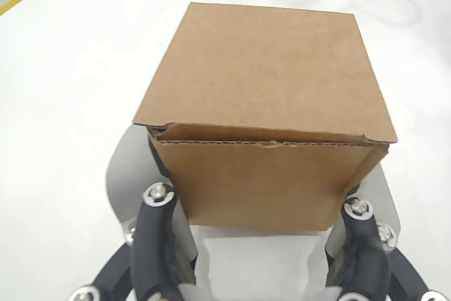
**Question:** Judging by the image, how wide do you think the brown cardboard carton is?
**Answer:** About 3.2 in.

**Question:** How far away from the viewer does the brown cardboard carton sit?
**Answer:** About 3.2 in.

